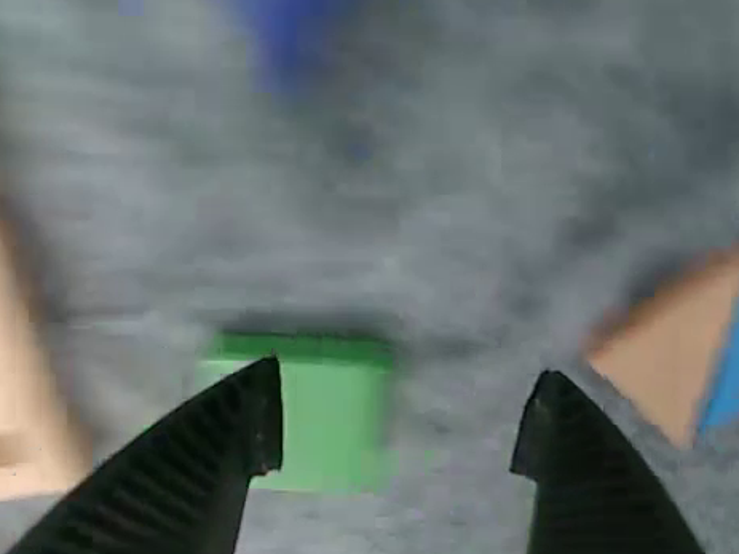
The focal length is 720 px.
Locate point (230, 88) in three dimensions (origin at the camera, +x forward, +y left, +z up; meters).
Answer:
(0.123, 0.024, 0.033)

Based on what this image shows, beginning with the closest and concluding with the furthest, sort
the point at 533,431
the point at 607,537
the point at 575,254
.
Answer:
1. the point at 607,537
2. the point at 533,431
3. the point at 575,254

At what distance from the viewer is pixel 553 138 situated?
129mm

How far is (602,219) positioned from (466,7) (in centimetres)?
4.7

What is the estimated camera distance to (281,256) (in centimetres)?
13.9

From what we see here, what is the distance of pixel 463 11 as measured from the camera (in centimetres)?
11.9

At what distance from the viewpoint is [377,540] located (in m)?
0.179

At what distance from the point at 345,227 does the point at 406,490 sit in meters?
0.070

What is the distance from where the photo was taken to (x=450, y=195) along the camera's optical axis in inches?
5.28

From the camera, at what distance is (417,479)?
0.168 metres

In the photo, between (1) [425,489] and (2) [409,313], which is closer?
(2) [409,313]

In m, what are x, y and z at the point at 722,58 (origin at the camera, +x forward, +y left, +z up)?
(0.124, -0.059, 0.037)

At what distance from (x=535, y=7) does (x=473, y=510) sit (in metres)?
0.114

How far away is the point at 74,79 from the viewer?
122mm

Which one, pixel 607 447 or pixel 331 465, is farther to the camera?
pixel 331 465

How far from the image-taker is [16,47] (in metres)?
0.119

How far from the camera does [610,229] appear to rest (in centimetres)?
13.8

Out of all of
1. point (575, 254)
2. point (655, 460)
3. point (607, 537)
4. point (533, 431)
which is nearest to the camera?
point (607, 537)

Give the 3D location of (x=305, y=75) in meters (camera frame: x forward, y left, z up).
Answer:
(0.123, 0.011, 0.034)

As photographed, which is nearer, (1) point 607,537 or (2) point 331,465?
(1) point 607,537

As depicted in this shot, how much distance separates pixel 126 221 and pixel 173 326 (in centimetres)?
2.4

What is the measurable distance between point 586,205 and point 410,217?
0.033 m

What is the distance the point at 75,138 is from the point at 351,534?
0.112 meters
